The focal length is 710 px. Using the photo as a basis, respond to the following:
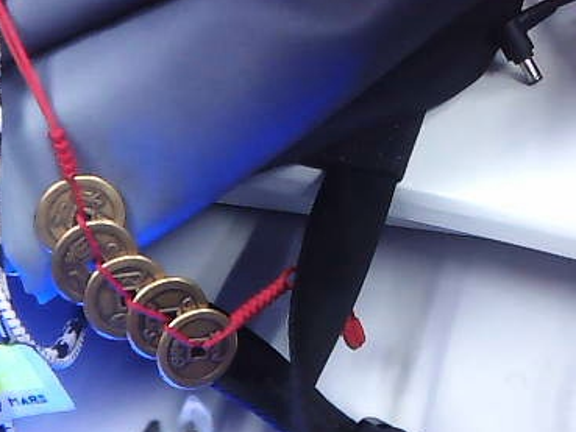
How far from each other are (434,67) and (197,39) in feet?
0.348

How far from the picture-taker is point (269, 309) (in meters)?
0.275

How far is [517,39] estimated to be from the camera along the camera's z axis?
0.289 metres

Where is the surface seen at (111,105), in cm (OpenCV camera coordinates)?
(-5.1, -3.2, 20.1)

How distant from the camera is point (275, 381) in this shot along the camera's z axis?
0.221 m

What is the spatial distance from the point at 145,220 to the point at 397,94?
0.107 meters

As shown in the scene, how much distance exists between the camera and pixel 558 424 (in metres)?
0.253

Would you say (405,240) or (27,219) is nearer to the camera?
(27,219)

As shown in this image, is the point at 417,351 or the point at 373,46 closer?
the point at 373,46

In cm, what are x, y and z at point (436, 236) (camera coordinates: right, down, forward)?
(6.4, 0.8, 31.6)

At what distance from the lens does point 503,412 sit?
0.259m

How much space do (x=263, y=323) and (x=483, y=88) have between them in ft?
0.428

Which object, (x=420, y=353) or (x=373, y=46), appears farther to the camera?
(x=420, y=353)

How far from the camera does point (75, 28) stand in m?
0.204

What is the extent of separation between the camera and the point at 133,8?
0.672 feet

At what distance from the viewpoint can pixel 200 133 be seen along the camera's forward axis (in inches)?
8.08

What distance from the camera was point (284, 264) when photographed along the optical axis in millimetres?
307

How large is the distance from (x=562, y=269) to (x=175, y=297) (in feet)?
0.548

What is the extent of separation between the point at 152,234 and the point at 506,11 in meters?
0.167

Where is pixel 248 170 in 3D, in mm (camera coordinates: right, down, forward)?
(-12, -14, 217)
